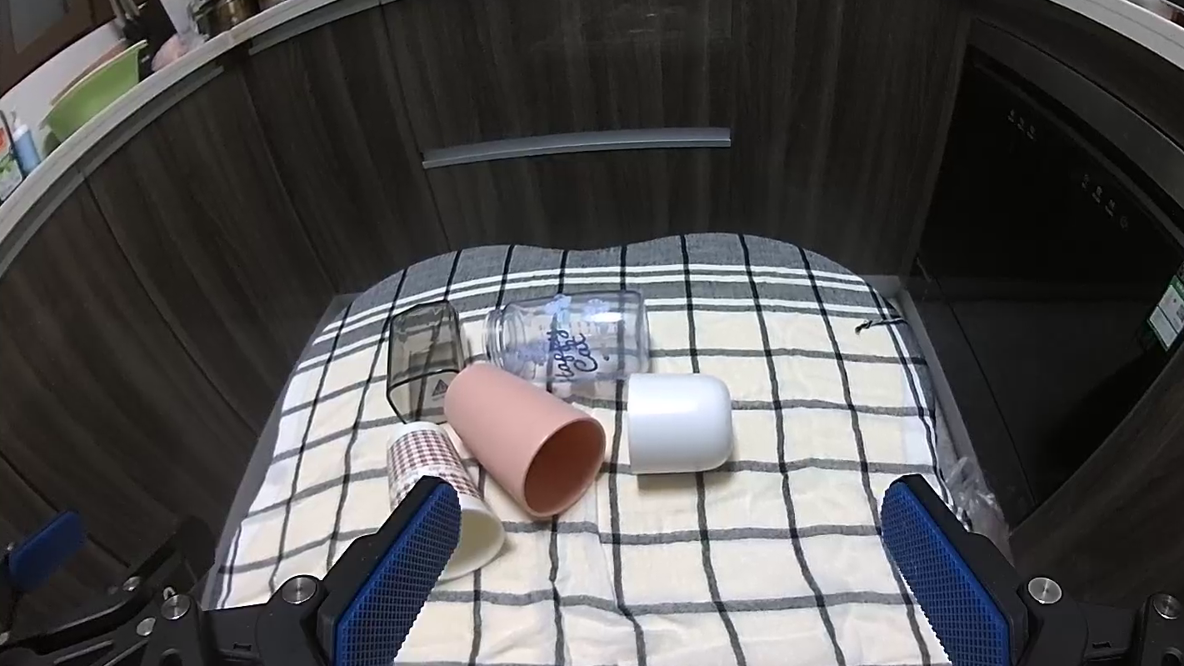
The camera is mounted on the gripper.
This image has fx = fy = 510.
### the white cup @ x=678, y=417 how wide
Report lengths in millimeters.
66

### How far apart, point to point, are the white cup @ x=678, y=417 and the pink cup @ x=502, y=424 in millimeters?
111

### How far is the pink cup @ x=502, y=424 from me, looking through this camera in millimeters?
307

